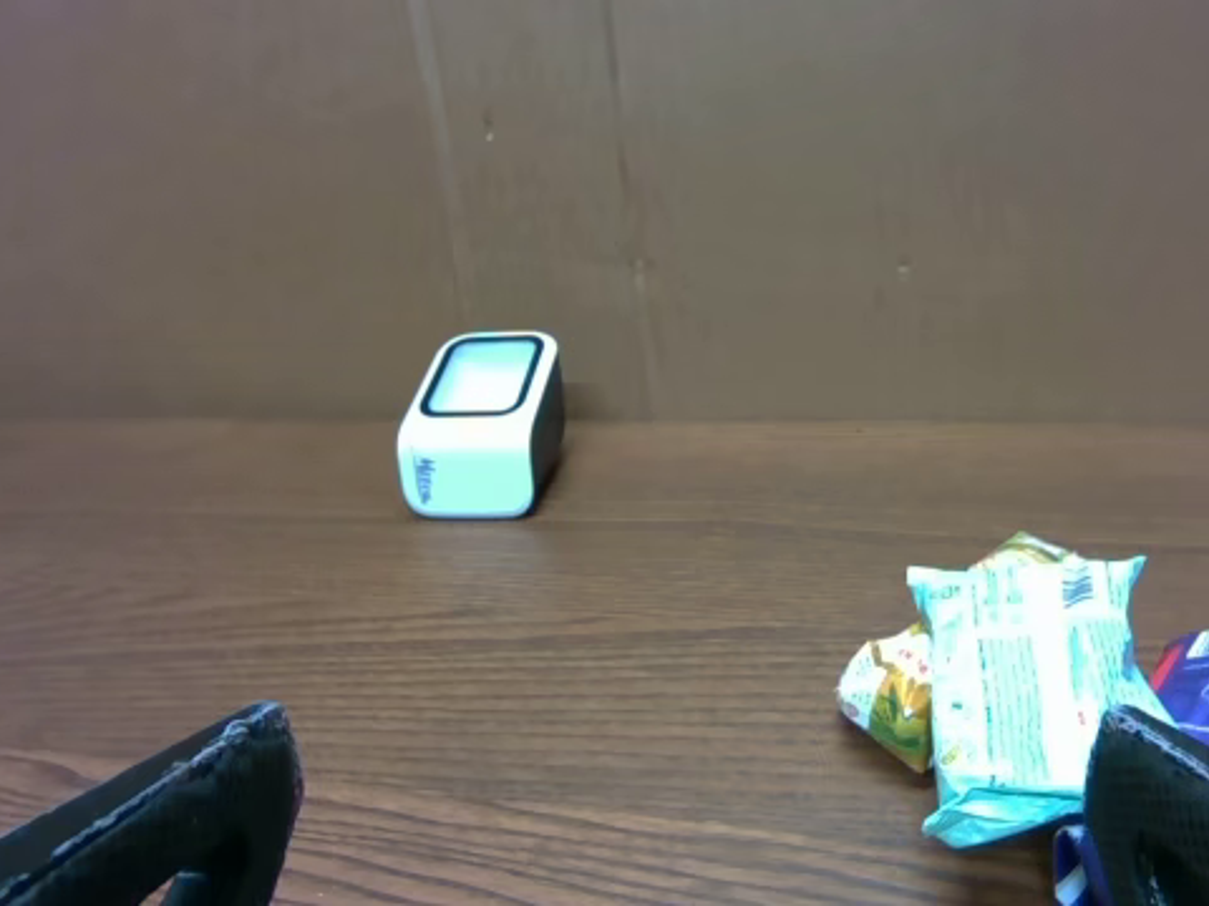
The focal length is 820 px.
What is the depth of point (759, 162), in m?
0.58
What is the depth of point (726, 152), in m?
0.58
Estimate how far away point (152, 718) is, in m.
0.38
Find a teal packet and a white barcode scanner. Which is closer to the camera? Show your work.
Teal packet: at (1033, 668), depth ≈ 26.6 cm
White barcode scanner: at (484, 419), depth ≈ 52.8 cm
Depths: 26.6 < 52.8
Answer: teal packet
